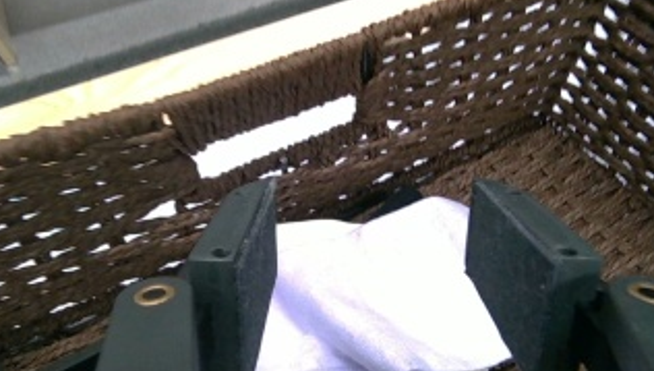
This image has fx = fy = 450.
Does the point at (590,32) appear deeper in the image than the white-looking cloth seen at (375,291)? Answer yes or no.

Yes

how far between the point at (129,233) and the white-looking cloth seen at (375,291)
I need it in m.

Around 0.109 m, point to point.

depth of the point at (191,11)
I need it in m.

Around 1.451 m.

